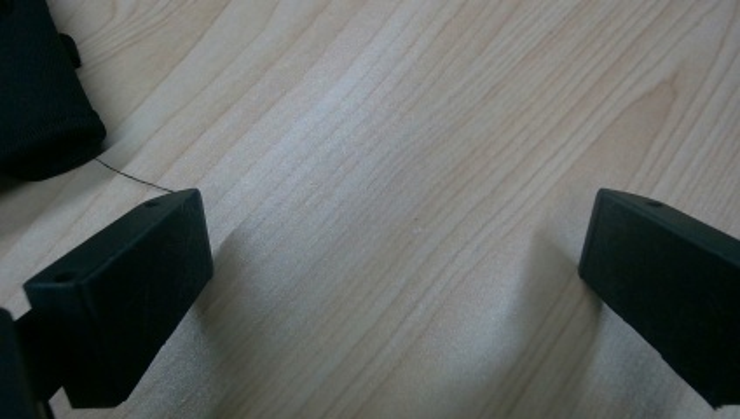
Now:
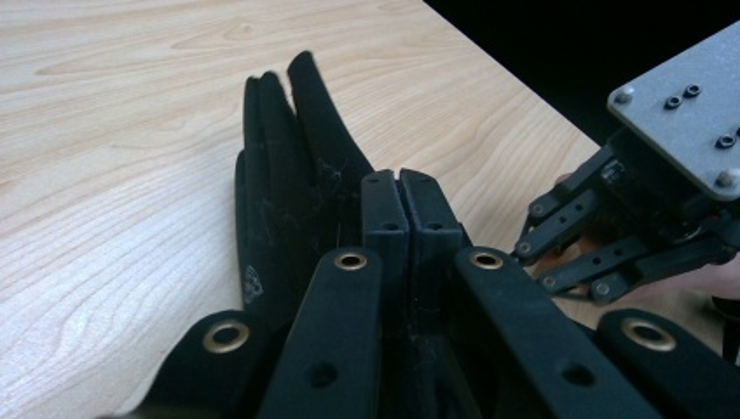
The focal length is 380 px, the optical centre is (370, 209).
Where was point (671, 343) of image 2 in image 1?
on the gripper
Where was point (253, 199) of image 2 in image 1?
out of view
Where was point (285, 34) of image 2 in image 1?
out of view
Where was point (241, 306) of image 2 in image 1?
out of view
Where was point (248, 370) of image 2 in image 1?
on the gripper
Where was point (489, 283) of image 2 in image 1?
on the gripper
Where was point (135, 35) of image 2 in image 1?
out of view
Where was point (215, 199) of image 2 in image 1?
out of view
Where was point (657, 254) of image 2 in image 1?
out of view
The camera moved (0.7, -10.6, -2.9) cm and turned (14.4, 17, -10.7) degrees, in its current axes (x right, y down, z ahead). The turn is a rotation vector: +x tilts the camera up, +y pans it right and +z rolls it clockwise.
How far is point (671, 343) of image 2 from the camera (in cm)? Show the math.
Same point in image 1: it moves with the camera, so can't triangulate
Estimated depth ≈ 5.7 cm
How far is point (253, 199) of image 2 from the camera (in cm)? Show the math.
Same point in image 1: out of view, so can't triangulate
Estimated depth ≈ 17.7 cm
